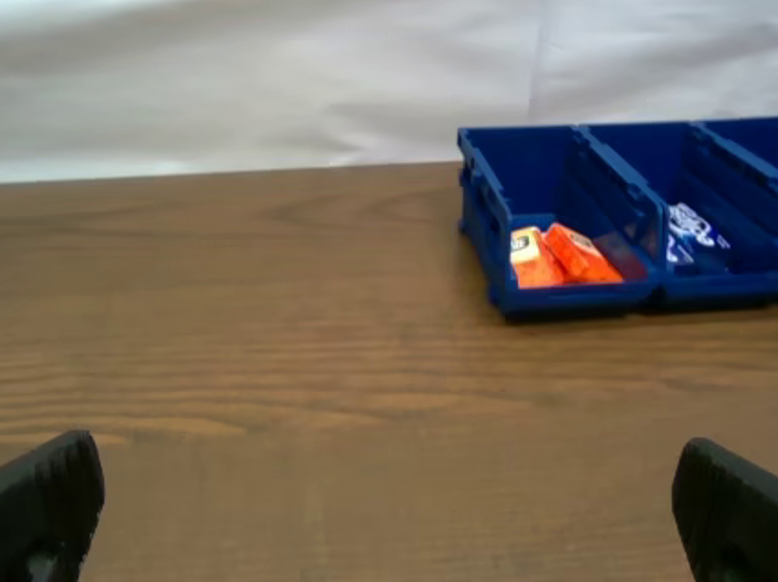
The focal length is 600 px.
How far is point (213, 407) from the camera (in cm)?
33.4
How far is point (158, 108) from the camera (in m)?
0.563
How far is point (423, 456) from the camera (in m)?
0.304
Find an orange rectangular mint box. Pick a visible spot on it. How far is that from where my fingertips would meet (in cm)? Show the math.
Where the fingertips would meet: pixel (376, 473), depth ≈ 9.6 cm
Orange rectangular mint box: pixel (577, 253), depth ≈ 39.1 cm
Forward = object depth − fingertip depth = 39.1 − 9.6 = 29.5 cm
Right of the fingertips ≈ 13.3 cm
Down from the fingertips ≈ -3.6 cm
Total distance = √(forward² + right² + down²) = √(29.5² + 13.3² + (-3.6)²) = 32.6 cm
